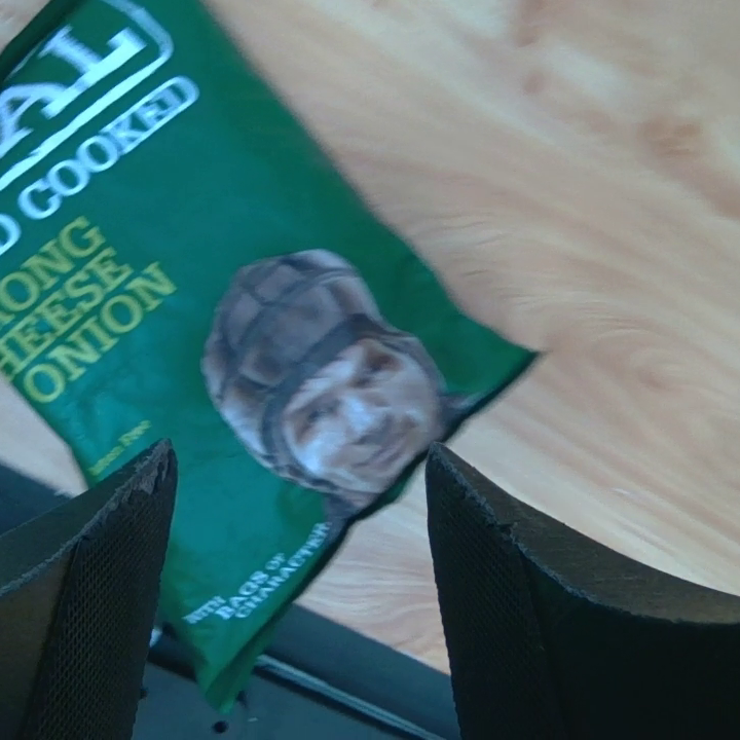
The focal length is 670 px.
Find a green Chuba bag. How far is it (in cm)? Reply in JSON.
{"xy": [136, 232], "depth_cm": 21.5}
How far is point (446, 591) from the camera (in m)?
0.124
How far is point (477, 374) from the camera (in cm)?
26.3
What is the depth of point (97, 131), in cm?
21.7
